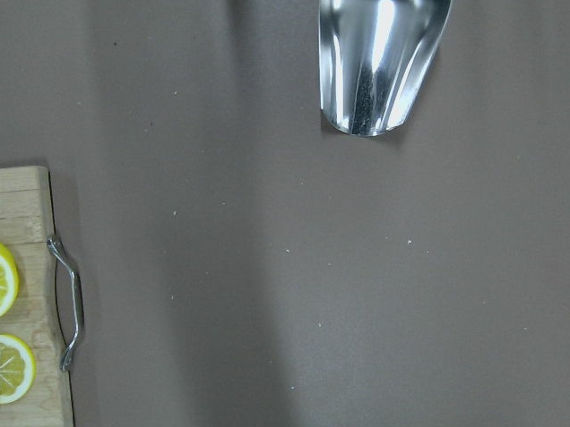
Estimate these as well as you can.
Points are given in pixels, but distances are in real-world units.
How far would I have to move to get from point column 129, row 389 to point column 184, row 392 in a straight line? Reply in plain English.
Going straight from point column 129, row 389 to point column 184, row 392 covers 4.9 centimetres.

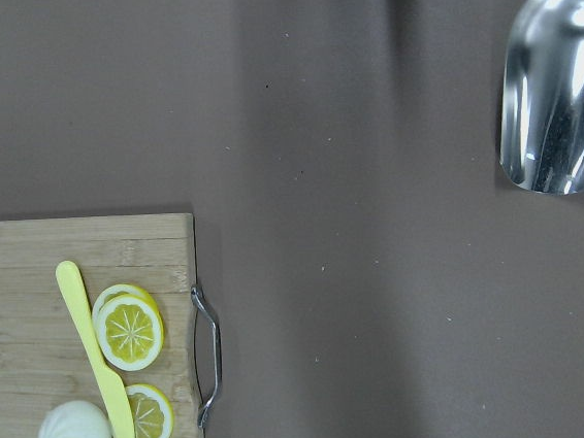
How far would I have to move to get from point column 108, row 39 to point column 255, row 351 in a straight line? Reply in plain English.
Going straight from point column 108, row 39 to point column 255, row 351 covers 29.9 centimetres.

